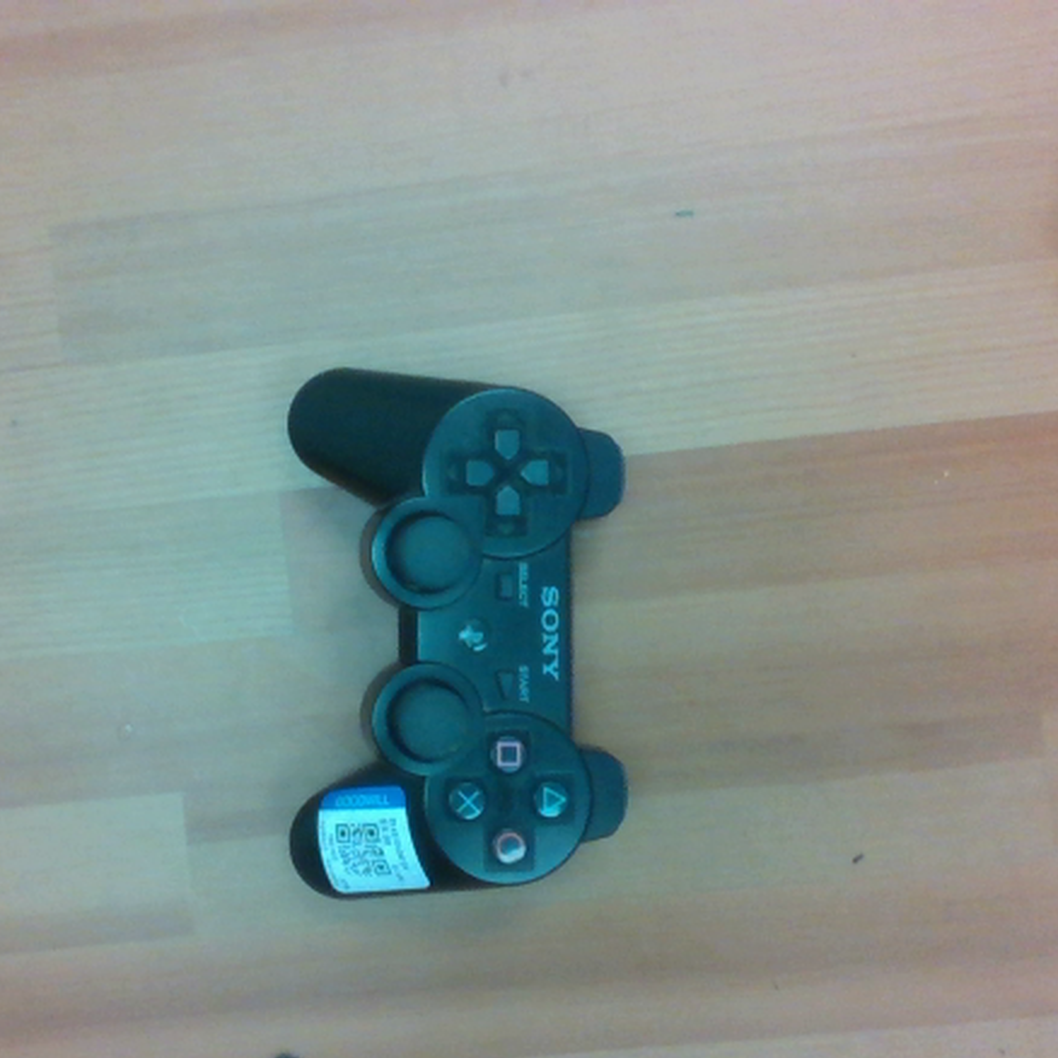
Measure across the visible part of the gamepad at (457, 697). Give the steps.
Real span ≈ 12.2 cm
Endpoints: (456, 382), (459, 886)
Apparent span = sqrt((459 - 456)^2 + (886 - 382)^2) = 504 px
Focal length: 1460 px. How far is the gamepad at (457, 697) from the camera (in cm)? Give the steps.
Distance = focal length * real span / apparent span = 1460 * 12.2 / 504 = 35.3 cm
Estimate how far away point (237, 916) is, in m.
0.413
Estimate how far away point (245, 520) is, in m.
0.412
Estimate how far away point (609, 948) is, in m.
0.411
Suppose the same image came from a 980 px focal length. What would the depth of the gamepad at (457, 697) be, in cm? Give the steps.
Distance = focal length * real span / apparent span = 980 * 12.2 / 504 = 23.7 cm
